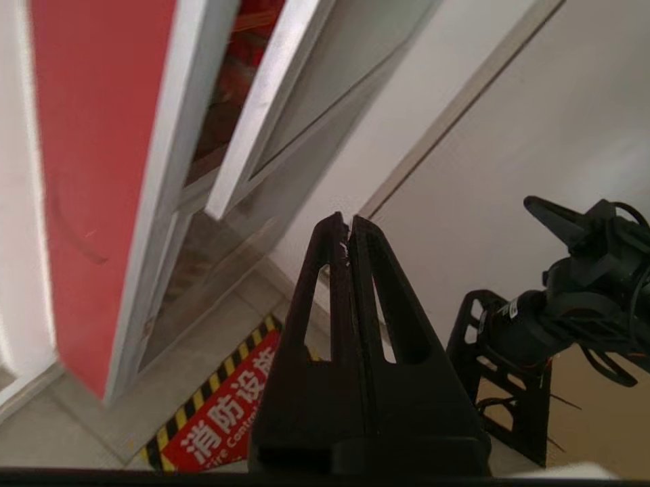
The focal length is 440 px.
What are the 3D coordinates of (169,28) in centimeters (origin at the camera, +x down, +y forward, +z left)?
(-15.0, 30.6, 10.8)

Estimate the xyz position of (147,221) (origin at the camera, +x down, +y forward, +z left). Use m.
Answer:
(-0.023, 0.458, 0.186)

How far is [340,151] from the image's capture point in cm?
110.6

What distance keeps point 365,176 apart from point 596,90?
1.648 ft

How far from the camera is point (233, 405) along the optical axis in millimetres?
1346

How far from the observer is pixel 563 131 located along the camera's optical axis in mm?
885

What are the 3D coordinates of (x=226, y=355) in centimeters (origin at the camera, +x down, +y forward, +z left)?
(36.0, 142.0, 31.8)

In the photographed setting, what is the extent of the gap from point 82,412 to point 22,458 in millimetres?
158

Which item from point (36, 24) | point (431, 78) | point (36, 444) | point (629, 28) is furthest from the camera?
point (36, 444)

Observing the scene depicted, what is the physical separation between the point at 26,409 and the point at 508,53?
138.1cm

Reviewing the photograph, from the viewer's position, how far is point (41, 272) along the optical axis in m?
0.679

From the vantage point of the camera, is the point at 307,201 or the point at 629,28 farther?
the point at 307,201

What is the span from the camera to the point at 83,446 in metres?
1.114

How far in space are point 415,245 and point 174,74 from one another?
3.087ft

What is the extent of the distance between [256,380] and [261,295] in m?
0.305

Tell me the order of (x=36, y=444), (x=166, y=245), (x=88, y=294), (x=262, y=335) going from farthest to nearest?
(x=262, y=335), (x=36, y=444), (x=88, y=294), (x=166, y=245)

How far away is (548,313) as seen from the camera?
0.525m

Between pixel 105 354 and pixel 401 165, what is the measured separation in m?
0.743

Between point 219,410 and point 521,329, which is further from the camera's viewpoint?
point 219,410

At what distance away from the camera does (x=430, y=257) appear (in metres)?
1.189

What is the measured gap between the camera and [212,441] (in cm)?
126.2

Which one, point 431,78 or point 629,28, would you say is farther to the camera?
point 431,78

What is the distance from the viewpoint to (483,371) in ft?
2.004
